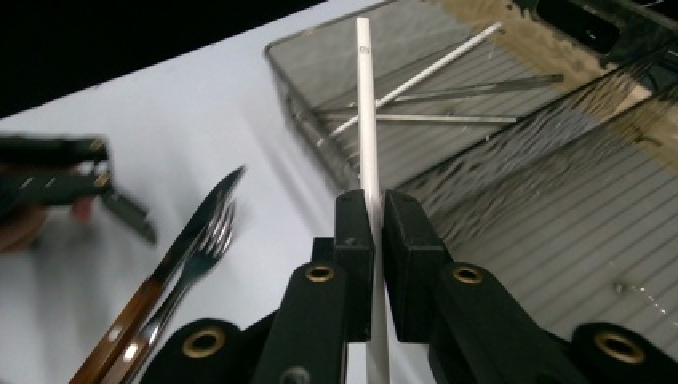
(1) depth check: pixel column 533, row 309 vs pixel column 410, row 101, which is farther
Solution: pixel column 410, row 101
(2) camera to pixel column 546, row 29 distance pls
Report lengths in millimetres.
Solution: 328 millimeters
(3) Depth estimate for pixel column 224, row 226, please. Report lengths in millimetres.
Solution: 264 millimeters
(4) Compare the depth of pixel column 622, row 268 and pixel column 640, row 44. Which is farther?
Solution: pixel column 640, row 44
